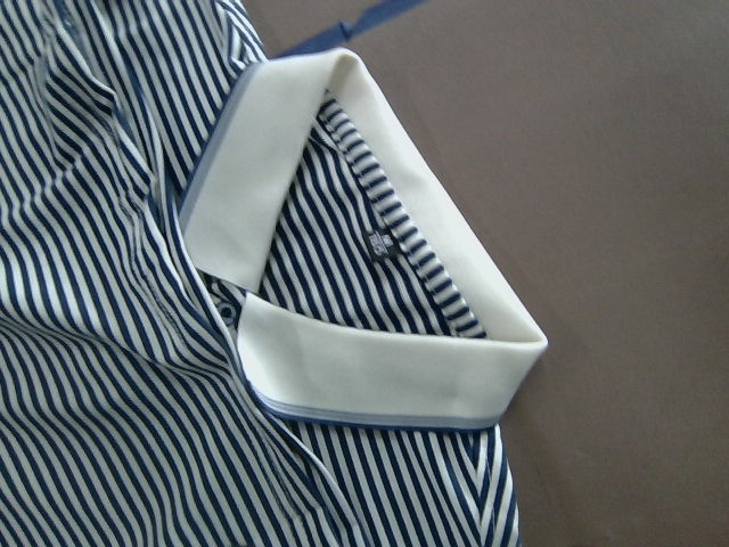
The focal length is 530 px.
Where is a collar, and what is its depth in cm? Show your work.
Position in the image: (312, 369)
Opposite edges: (227, 105), (441, 426)
Size in pixels = √((441 - 227)² + (426 - 105)²) = 386 px
Actual size ≈ 16.9 cm
Depth = focal length · actual size / size in pixels = 530 · 16.9 / 386 = 23.2 cm
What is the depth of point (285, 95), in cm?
23.3
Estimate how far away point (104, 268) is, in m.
0.243
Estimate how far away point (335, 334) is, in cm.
22.8
